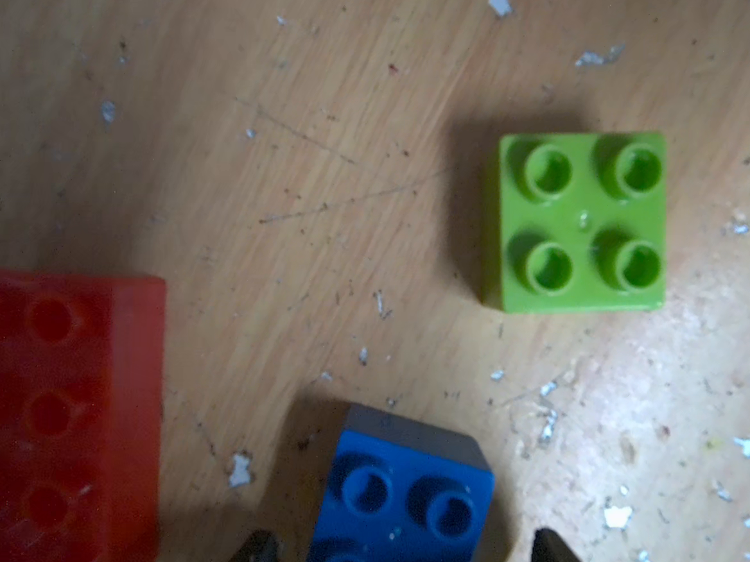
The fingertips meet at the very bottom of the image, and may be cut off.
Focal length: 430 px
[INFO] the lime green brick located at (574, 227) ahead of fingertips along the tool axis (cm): 1.9
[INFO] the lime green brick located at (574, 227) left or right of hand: right
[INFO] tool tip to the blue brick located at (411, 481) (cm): 2.1
